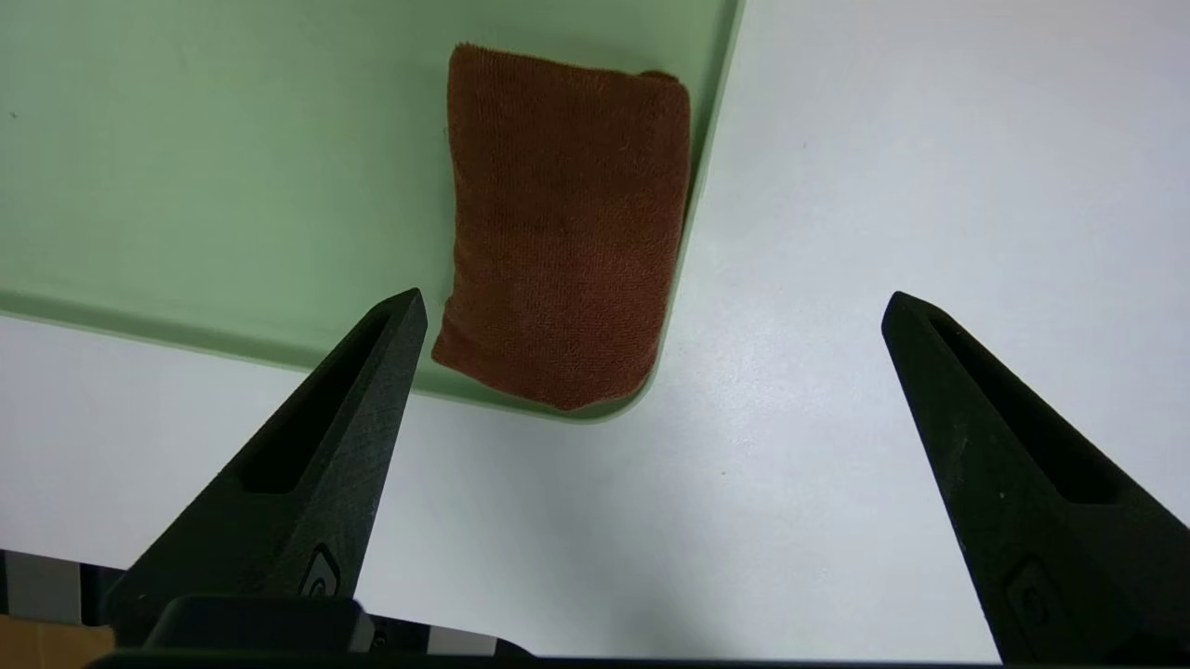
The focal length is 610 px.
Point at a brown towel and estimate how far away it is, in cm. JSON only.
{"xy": [568, 133], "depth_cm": 19.6}
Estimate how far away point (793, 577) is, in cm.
31.6
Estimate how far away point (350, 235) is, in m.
0.267
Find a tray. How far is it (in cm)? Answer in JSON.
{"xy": [229, 189], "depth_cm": 26.1}
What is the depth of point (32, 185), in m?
0.261
